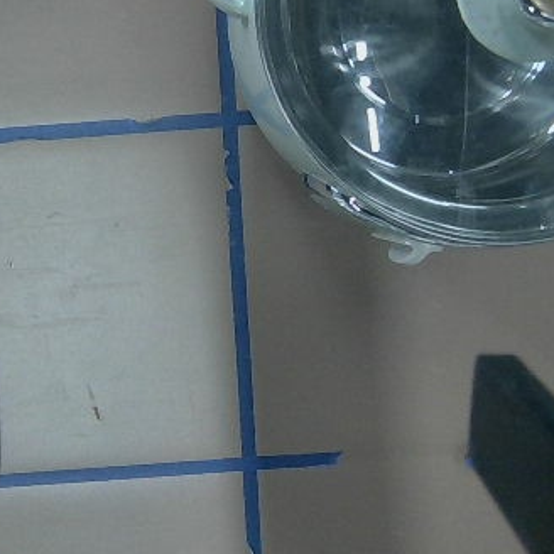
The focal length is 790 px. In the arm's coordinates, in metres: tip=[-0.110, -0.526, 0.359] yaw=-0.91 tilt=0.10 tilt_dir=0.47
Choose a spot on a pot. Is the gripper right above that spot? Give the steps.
Pot: pixel (463, 4)
Spot straight below the gripper: (197, 184)
Gap right in the picture ≈ 0.111 m
Gap up in the picture ≈ 0.094 m
Picture right, in the arm's axes = (cos(yaw), sin(yaw)) = (cos(-0.91), sin(-0.91)) = (0.614, -0.790)
Picture up, in the arm's axes = (-sin(yaw), cos(yaw)) = (0.790, 0.614)
Move = gap right * picture right + gap up * picture up = 0.111 * (0.614, -0.790) + 0.094 * (0.790, 0.614) = (0.142, -0.030) m
Target = tip + move = (-0.110, -0.526) + (0.142, -0.030) = (0.032, -0.556) m
Length of the move = sqrt(0.142^2 + (-0.030)^2) = 0.145 m
Lined up (within 0.02 m)? 0.145 >= 0.02, so no
